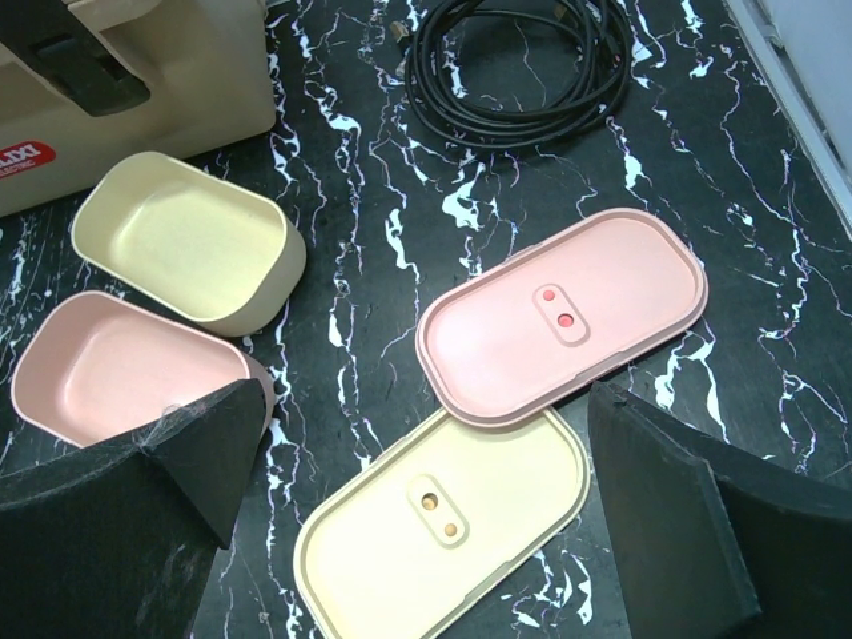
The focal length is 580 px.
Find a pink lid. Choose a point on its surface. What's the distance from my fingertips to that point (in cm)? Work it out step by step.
Where the fingertips would meet: at (420, 393), depth: about 14.9 cm
Pink lid: at (597, 293), depth: about 37.7 cm
Forward = object depth - fingertip depth = 37.7 - 14.9 = 22.8 cm
Right of the fingertips: about 10.3 cm
Down from the fingertips: about -3.8 cm
Distance = sqrt(forward^2 + right^2 + down^2) = sqrt(22.8^2 + 10.3^2 + (-3.8)^2) = 25.3 cm
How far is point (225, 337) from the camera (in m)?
0.415
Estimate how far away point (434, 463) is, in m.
0.361
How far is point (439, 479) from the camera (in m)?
0.357
